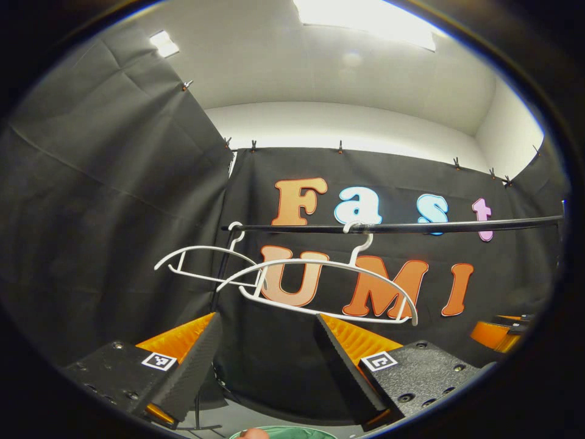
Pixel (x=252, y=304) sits 833 millimeters from the camera.
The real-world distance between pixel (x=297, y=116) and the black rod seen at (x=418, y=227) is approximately 2189 millimeters.
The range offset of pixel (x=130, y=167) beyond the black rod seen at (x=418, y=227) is 206 millimeters.
